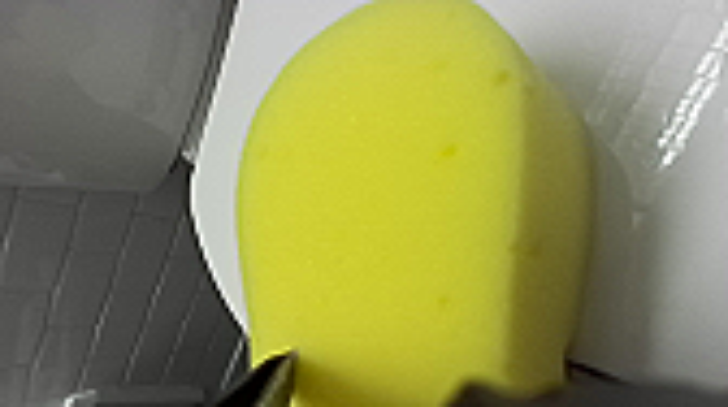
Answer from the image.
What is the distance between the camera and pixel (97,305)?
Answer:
It's about 68.6 centimeters away.
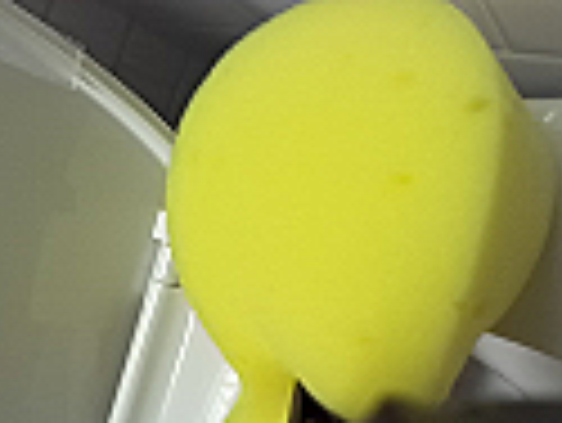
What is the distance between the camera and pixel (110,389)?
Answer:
It's about 25.5 centimeters away.
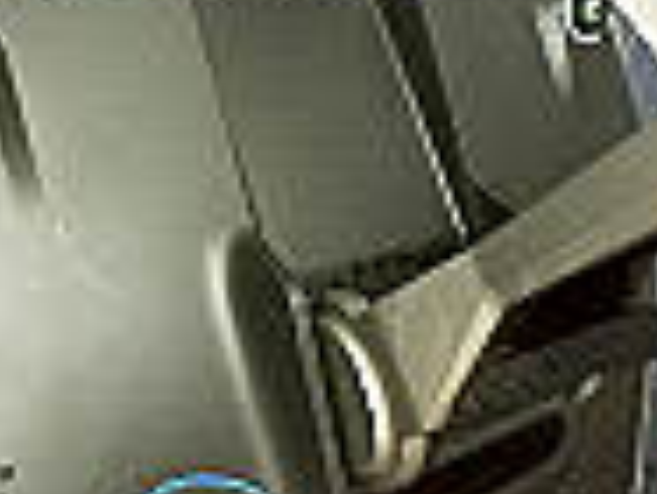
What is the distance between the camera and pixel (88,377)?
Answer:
It's about 36.3 centimeters away.
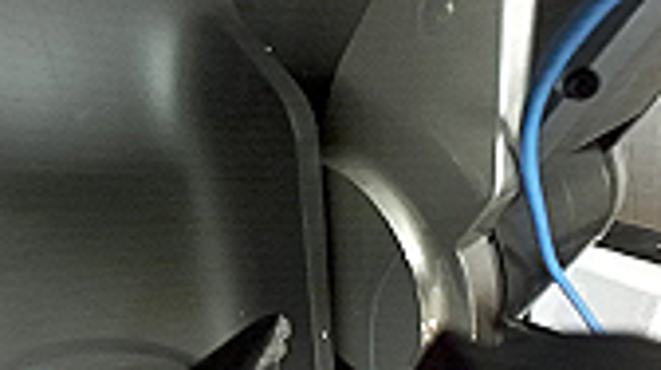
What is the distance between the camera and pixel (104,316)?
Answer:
It's about 13.6 centimeters away.
